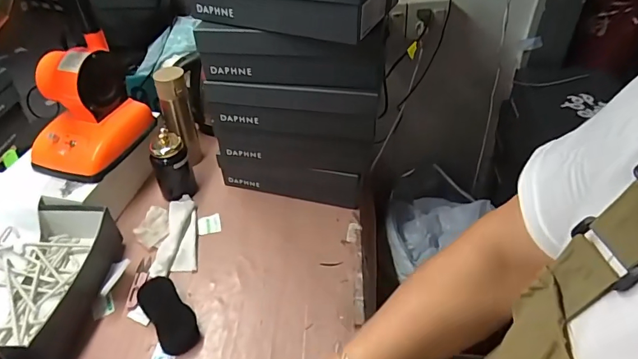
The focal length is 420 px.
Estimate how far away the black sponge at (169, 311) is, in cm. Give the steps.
Edges: (150, 278), (188, 351)
True size: about 13.3 cm
Size in the image = sqrt((188 - 150)^2 + (351 - 278)^2) = 82 px
Distance = focal length * true size / size in the image = 420 * 13.3 / 82 = 68.1 cm
